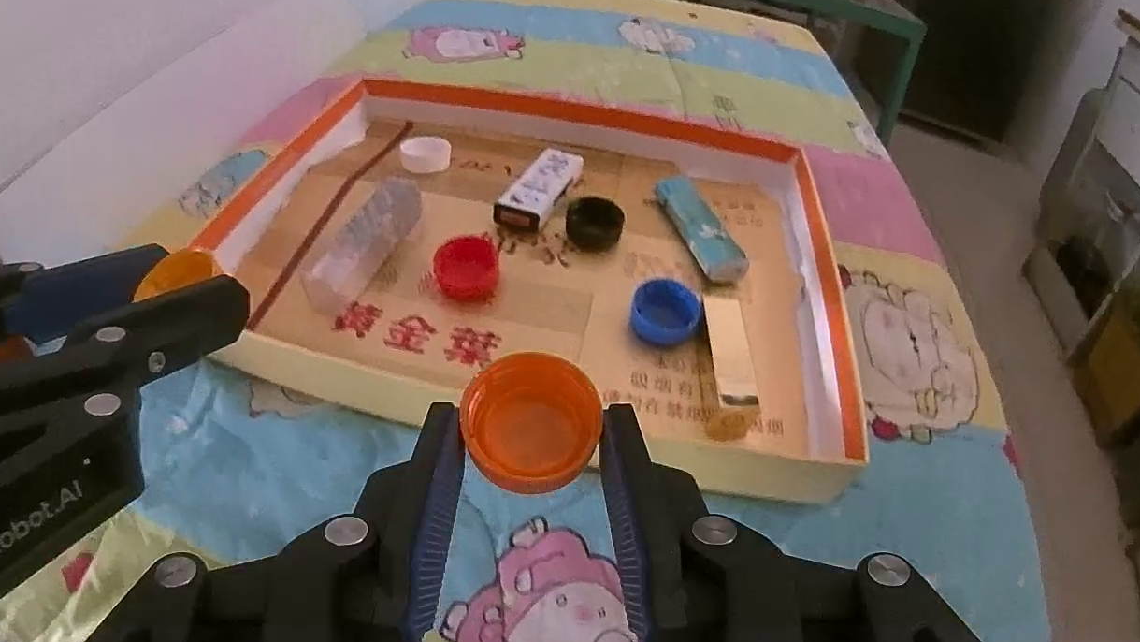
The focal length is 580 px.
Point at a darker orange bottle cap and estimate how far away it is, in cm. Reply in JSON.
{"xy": [533, 421], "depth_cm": 12.2}
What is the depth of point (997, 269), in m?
1.160
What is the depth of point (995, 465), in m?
0.200
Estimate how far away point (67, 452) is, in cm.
6.2
